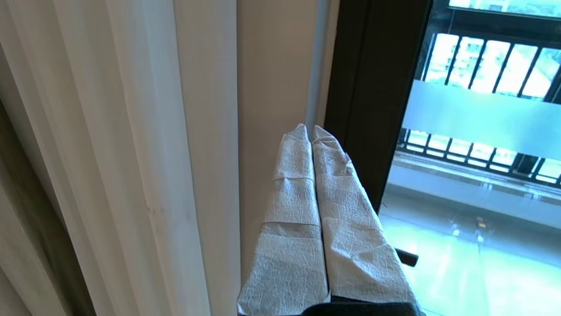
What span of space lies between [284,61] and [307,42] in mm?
34

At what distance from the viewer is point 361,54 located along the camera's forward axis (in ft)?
1.37

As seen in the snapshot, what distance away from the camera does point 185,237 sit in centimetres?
45.6

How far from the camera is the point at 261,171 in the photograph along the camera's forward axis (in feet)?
1.53

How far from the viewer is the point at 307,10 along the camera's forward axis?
364 millimetres

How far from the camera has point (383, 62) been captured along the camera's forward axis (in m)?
0.41

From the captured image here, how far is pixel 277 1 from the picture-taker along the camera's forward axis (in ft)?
1.21

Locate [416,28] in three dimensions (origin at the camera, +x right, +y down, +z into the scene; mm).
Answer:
(155, -147, 386)

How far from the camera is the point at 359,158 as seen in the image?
1.583 feet

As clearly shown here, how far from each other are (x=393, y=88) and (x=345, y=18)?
0.10 meters

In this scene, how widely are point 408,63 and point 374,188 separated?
18.4 centimetres

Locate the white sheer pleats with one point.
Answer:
(120, 148)

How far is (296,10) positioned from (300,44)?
0.119 feet

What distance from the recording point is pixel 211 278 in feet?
1.61

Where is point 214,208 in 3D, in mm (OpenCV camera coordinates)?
(-86, 68, 449)
